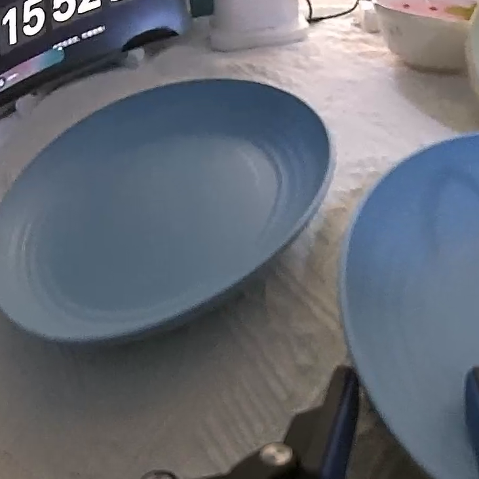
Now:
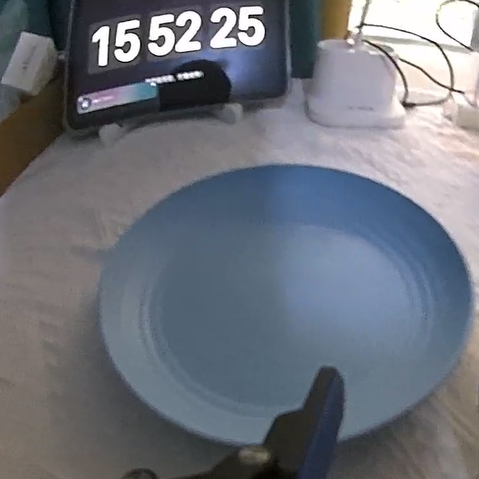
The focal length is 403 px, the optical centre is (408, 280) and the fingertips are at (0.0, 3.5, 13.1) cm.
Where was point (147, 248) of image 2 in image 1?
[33, 190]
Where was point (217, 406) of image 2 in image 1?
[98, 321]
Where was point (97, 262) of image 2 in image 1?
out of view
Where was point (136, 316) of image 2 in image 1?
[18, 253]
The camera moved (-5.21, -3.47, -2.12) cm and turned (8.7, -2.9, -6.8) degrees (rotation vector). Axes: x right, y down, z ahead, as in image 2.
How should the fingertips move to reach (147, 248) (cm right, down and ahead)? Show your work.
In image 1: (33, 190)
Lens distortion: too large to triangulate
Depth ≈ 19.0 cm
Right of the camera ≈ -14.5 cm
Down from the camera ≈ -1.7 cm
From the fingertips = (right, down, depth) - fingertips = (-14.5, -1.7, 19.0) - (0.0, 3.5, 13.1) = (-14.5, -5.2, 5.9) cm
Would the fingertips close on that exact spot? no
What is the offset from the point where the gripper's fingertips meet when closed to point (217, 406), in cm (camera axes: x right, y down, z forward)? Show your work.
In image 1: (98, 321)
Lens distortion: too large to triangulate
Depth ≈ 15.3 cm
Right of the camera ≈ -8.2 cm
Down from the camera ≈ 5.4 cm
From the fingertips = (right, down, depth) - fingertips = (-8.2, 5.4, 15.3) - (0.0, 3.5, 13.1) = (-8.2, 1.9, 2.2) cm
Would the fingertips close on that exact spot? no
